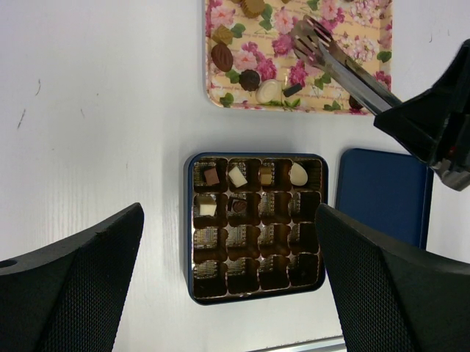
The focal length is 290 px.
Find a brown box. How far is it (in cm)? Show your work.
Position in the image: (189, 235)
Opposite edges: (255, 153), (255, 298)
Span in the image = 298 − 153 = 145 px
Real span ≈ 18.0 cm
Depth = focal length × real span ÷ span in the image = 290 × 18.0 ÷ 145 = 36.0 cm
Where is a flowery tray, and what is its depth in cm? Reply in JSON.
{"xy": [367, 44], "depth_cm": 44.6}
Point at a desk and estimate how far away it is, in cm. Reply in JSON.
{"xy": [96, 110], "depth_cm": 34.7}
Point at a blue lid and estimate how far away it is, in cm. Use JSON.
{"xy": [382, 191], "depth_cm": 47.1}
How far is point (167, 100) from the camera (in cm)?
36.9
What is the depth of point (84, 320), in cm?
9.2
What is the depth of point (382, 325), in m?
0.09
